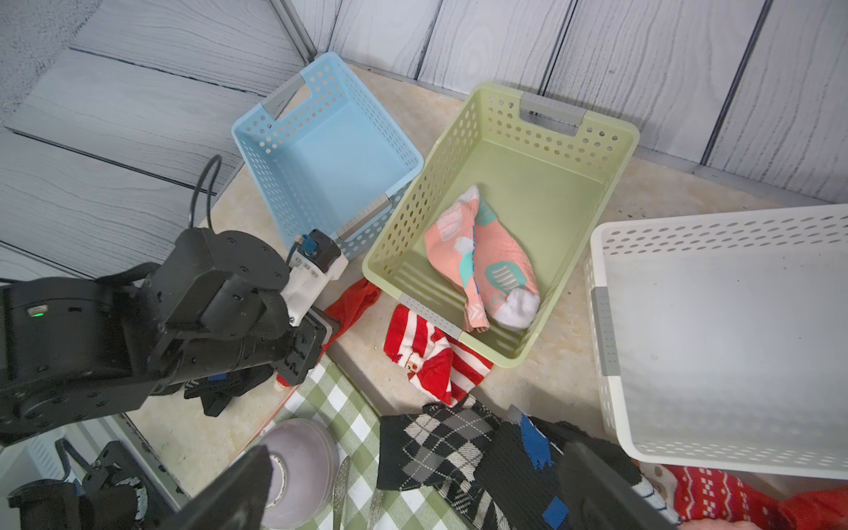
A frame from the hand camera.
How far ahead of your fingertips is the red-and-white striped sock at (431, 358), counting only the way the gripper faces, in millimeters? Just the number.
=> 214
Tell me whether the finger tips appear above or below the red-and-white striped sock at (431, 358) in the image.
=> below
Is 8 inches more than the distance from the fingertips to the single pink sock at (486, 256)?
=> no
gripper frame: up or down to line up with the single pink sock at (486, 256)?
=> down
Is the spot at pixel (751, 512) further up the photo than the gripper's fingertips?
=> no
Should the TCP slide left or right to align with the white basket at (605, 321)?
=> right
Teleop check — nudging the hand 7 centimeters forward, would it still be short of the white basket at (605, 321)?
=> yes
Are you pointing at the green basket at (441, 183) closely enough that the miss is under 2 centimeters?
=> no
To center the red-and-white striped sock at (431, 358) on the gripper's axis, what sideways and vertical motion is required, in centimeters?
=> 1.3 to the right, then 14.4 down
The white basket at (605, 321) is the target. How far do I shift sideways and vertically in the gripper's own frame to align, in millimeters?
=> 176 to the right, then 70 down
